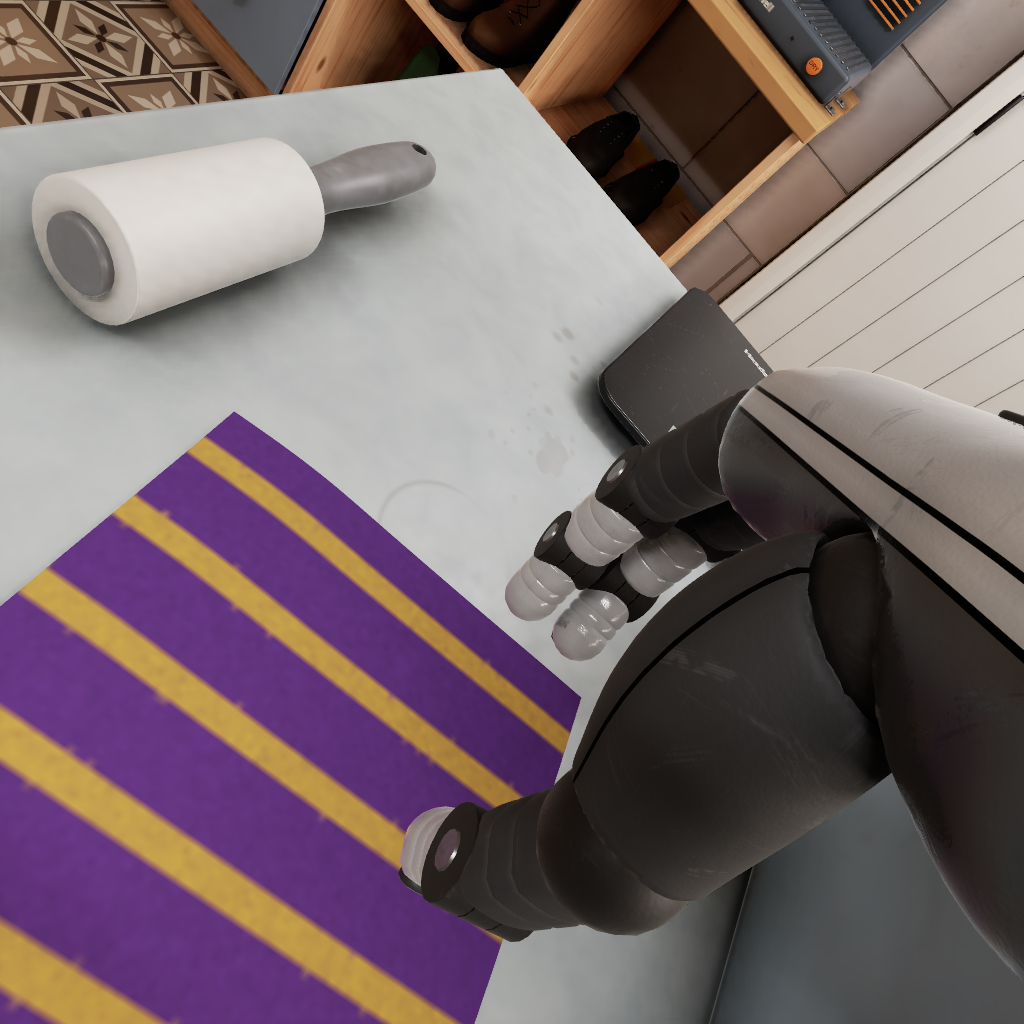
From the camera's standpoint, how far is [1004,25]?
1485 millimetres

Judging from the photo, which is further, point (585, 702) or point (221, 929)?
point (585, 702)

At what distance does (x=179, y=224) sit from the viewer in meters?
0.274

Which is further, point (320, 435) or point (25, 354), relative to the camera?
point (320, 435)

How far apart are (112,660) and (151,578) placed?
0.100 ft

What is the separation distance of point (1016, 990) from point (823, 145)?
6.128ft

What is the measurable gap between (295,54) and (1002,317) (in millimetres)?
1610

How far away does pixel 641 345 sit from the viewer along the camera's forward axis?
504 millimetres

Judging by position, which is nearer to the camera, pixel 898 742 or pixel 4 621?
pixel 898 742

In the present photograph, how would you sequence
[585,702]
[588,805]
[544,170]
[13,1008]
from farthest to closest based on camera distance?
[544,170] > [585,702] > [13,1008] > [588,805]

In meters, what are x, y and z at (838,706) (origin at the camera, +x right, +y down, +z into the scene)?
(0.033, 0.020, 0.078)

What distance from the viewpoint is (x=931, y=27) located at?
1537mm

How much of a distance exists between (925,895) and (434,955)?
172mm

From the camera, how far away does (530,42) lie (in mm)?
1601

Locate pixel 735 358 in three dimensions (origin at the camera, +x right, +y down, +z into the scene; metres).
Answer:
(0.170, -0.117, 0.586)

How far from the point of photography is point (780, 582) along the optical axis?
83 mm

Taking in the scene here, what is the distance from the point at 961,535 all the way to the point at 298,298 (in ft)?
1.114

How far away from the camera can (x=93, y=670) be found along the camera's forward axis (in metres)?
0.234

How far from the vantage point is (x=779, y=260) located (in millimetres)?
1770

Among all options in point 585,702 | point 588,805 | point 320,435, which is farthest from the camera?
point 585,702

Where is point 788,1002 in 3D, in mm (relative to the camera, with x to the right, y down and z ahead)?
(102, 180, 282)

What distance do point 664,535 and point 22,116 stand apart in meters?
1.692

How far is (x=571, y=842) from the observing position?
98mm
